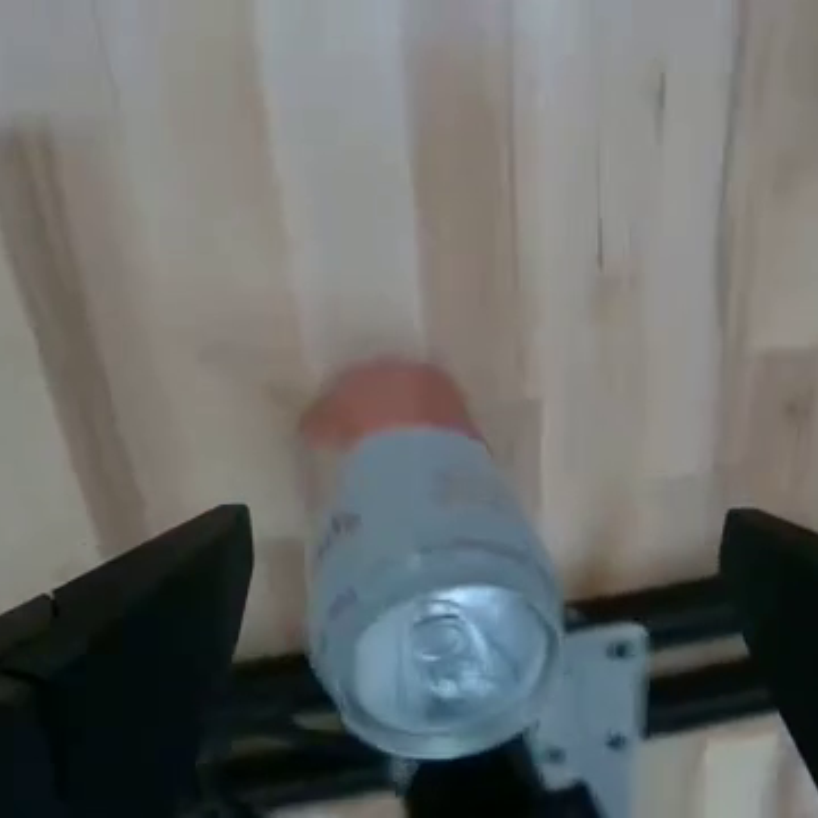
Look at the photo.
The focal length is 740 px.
**Question:** Wrist camera view: which way, up or down, to aim the gripper at the silver can at (x=426, y=578)?
**Answer:** Move the hand down.

**Question:** What's the horizontal offset of the silver can at (x=426, y=578) from the tool tip in this view?
**Answer:** For the silver can at (x=426, y=578): 0.4 in left.

**Question:** Tell me how much farther the gripper must advance to line up with the silver can at (x=426, y=578).
**Answer:** Roughly 1.9 in ahead of the tips.

